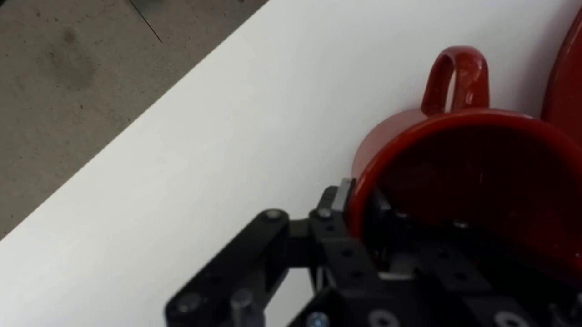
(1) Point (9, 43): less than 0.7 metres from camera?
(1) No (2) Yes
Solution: 1
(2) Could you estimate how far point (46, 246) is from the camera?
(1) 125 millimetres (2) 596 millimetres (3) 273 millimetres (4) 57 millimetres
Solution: 3
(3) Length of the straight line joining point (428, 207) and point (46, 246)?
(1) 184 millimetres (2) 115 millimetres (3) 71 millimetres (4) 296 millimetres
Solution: 4
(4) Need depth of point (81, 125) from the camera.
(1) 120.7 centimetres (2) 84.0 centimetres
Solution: 1
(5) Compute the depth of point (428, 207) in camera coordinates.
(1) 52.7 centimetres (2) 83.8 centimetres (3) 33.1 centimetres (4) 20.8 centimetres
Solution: 4
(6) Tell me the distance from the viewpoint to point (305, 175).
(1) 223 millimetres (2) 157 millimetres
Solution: 1
